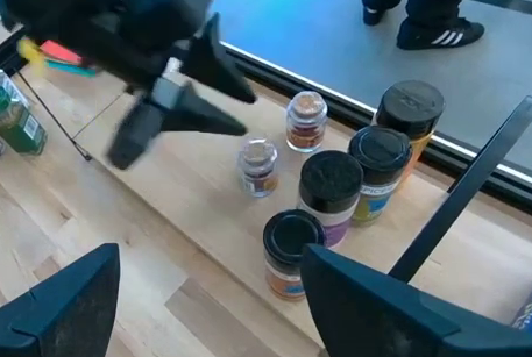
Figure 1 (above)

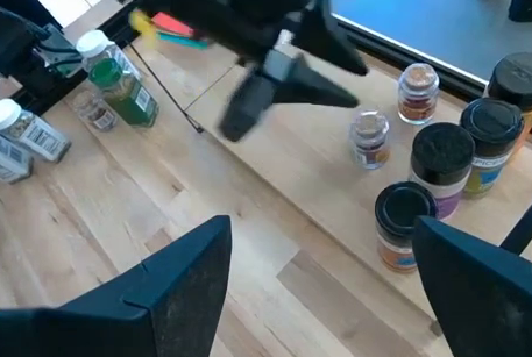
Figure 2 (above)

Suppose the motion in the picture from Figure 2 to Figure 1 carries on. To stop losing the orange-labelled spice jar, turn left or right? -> Left.
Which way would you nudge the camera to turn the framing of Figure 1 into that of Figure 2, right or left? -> Left.
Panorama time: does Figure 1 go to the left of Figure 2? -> No.
